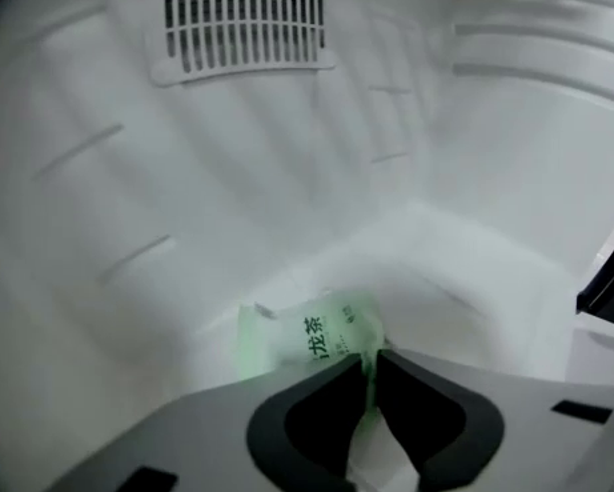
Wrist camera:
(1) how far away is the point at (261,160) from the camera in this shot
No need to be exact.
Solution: 0.23 meters, roughly.
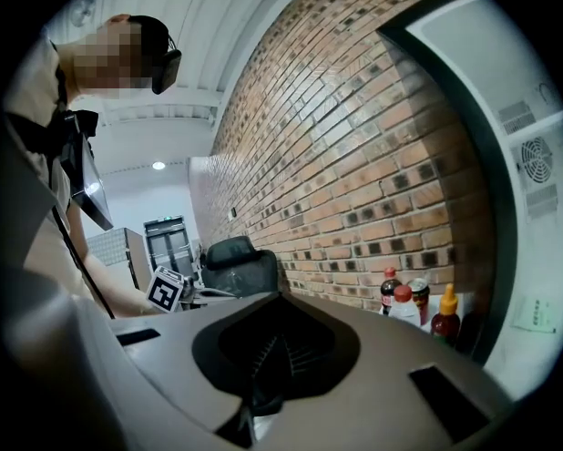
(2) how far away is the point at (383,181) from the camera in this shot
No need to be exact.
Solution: 0.34 meters, roughly.
